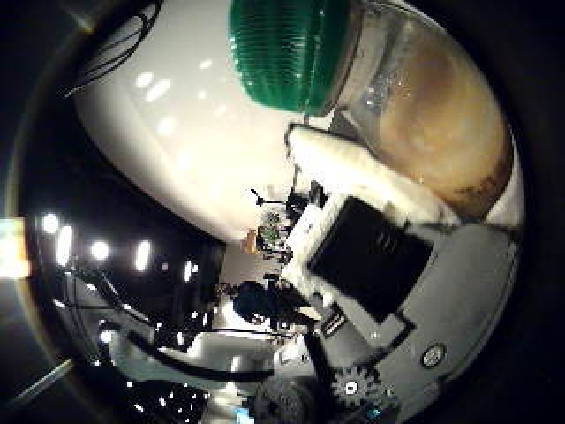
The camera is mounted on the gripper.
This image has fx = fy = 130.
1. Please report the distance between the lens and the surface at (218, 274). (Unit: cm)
504 cm
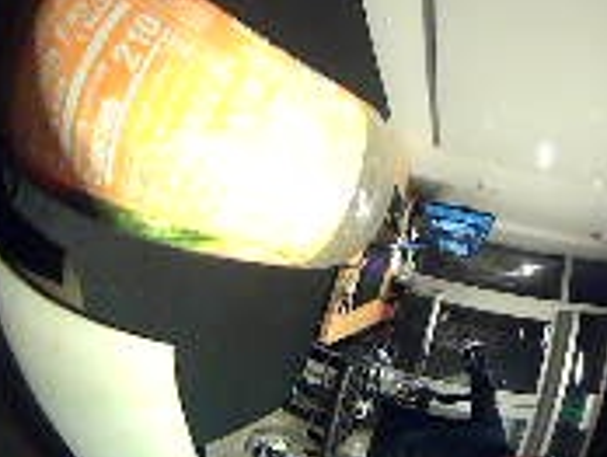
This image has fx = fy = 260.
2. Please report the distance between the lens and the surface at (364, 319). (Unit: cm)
119 cm
